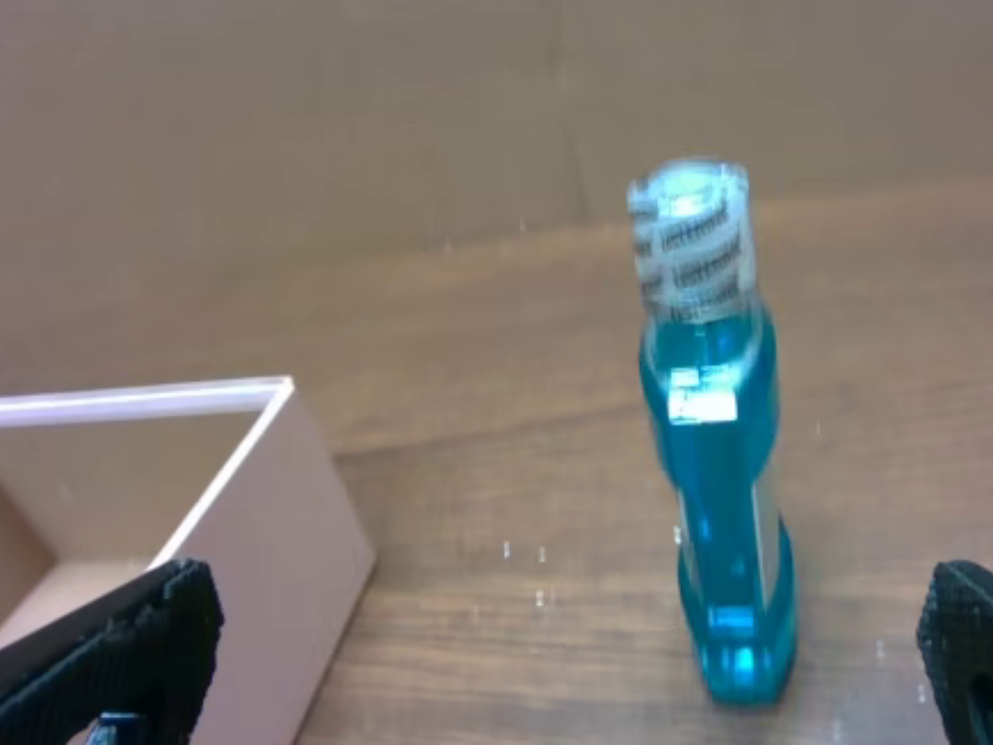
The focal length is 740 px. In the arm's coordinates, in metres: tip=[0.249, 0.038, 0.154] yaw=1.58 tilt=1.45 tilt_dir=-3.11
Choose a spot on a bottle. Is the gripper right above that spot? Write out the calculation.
Bottle: at (706, 357)
Spot straight below the gripper: below the picture
Gap right in the picture ~ 0.031 m
Gap up in the picture ~ 0.095 m
Picture right, in the arm's axes = (cos(yaw), sin(yaw)) = (cos(1.58), sin(1.58)) = (-0.009, 1.000)
Picture up, in the arm's axes = (-sin(yaw), cos(yaw)) = (-1.000, -0.009)
Move = gap right * picture right + gap up * picture up = 0.031 * (-0.009, 1.000) + 0.095 * (-1.000, -0.009) = (-0.095, 0.030) m
Target = tip + move = (0.249, 0.038) + (-0.095, 0.030) = (0.154, 0.068) m
Distance to move = sqrt((-0.095)**2 + 0.030**2) = 0.100 m
Lined up (within 0.02 m)? 0.100 >= 0.02, so no
